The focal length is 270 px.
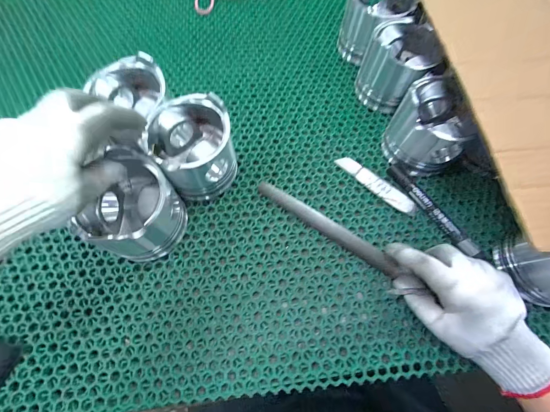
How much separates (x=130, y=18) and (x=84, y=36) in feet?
0.261

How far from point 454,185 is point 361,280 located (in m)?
0.176

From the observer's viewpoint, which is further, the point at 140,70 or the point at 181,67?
the point at 181,67

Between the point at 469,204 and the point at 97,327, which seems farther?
the point at 469,204

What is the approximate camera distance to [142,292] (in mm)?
293

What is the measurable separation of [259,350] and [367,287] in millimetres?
133

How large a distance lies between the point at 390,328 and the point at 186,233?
0.247 m

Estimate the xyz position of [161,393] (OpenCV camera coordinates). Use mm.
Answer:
(-109, 180, 257)

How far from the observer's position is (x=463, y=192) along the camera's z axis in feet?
1.132

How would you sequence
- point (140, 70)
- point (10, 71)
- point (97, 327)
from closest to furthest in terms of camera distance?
1. point (97, 327)
2. point (140, 70)
3. point (10, 71)

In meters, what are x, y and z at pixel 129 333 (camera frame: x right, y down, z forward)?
(-0.150, 0.132, 0.277)

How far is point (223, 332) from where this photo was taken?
0.280 m

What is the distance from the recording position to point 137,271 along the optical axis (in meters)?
0.301

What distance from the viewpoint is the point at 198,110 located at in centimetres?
32.1

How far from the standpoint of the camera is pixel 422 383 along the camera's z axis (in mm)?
371

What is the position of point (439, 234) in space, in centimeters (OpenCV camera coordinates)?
(19.5, 3.4, 32.5)

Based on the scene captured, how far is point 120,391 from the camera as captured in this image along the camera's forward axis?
0.842 feet

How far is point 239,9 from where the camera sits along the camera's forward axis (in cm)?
47.1

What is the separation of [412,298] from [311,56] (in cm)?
37.3

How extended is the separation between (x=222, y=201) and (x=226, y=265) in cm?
7.8

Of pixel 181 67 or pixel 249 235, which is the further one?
pixel 181 67

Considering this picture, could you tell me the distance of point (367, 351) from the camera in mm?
276

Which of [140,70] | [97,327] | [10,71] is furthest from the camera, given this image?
[10,71]
